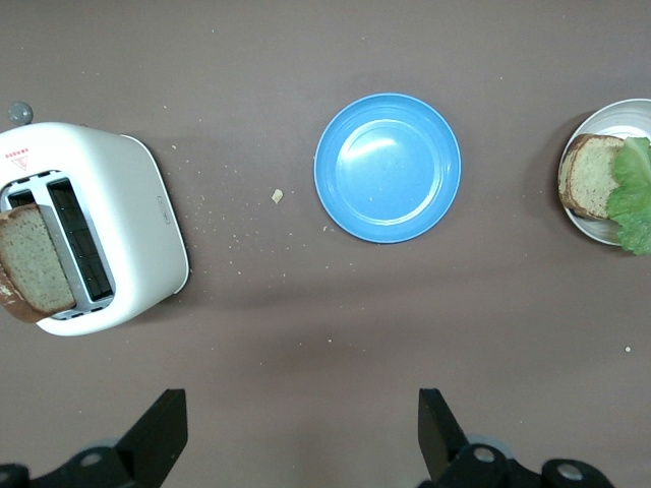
Input: For the blue plate at pixel (388, 160) to end up at the toaster, does it shift right or left?
(A) left
(B) right
Output: (A) left
Input: Is the 0.3 meters opening of the gripper wide enough for the blue plate at pixel (388, 160)?
(A) No
(B) Yes
Output: (B) Yes
